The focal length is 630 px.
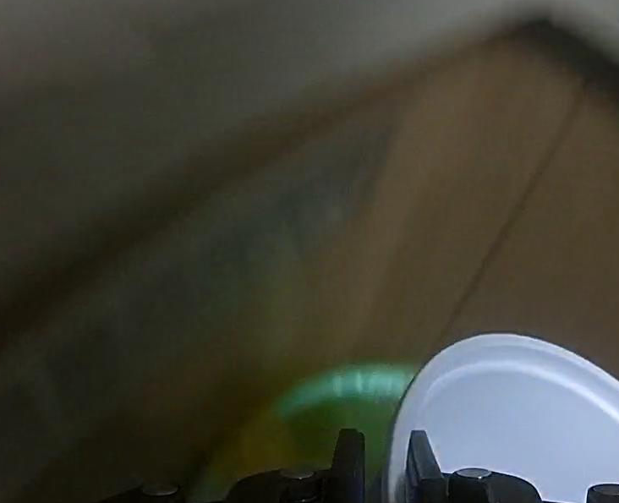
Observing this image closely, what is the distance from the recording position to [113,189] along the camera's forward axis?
0.496 feet

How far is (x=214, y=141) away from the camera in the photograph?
6.85 inches

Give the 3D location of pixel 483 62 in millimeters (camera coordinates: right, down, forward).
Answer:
(98, -110, 344)

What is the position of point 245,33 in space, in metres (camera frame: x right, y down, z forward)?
(-0.017, -0.056, 0.154)

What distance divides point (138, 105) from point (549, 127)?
275 millimetres

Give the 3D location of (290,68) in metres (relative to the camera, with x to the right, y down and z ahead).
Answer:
(-0.006, -0.054, 0.180)

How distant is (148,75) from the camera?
0.14 metres

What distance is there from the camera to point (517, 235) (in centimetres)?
39.6

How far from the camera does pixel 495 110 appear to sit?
0.36 metres

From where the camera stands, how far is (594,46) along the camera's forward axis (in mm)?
299

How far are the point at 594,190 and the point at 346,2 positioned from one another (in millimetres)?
233

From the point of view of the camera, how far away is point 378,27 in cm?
20.2

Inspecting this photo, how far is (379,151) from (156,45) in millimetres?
198

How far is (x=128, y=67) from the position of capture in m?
0.13

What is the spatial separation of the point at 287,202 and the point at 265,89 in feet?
0.32

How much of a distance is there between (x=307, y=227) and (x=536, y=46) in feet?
0.54

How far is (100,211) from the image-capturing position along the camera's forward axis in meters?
0.15

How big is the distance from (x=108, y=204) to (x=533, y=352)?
0.421ft
